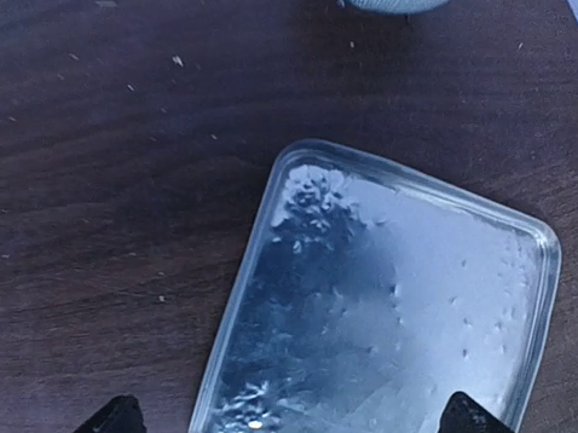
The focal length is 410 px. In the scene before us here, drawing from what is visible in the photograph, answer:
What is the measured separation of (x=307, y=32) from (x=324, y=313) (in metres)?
0.17

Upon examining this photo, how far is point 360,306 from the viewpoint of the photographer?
0.21 metres

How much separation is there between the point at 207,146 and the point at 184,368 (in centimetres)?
12.0

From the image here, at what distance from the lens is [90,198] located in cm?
21.0

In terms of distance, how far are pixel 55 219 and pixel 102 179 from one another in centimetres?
3.6

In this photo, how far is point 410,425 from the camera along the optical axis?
0.668 ft

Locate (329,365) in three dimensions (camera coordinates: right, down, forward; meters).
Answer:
(0.021, 0.079, 0.206)

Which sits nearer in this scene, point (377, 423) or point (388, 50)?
point (377, 423)

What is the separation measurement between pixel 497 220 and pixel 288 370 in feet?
0.49

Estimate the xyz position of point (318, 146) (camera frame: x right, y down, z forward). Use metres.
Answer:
(0.016, -0.038, 0.224)

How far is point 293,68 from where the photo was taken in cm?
23.4

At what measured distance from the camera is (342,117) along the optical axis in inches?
9.11

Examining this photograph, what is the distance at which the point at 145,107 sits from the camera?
22.2cm

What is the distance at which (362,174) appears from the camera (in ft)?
0.74

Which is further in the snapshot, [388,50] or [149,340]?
[388,50]

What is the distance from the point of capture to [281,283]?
0.21 metres

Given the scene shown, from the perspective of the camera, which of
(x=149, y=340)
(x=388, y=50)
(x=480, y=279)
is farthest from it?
(x=388, y=50)

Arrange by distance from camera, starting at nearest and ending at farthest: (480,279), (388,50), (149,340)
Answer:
(149,340), (480,279), (388,50)

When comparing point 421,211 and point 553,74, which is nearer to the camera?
point 421,211

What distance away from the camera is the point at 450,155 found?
23.4 cm

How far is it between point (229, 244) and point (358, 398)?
0.355ft

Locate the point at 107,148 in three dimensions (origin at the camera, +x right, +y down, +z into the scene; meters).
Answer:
(-0.103, -0.038, 0.216)
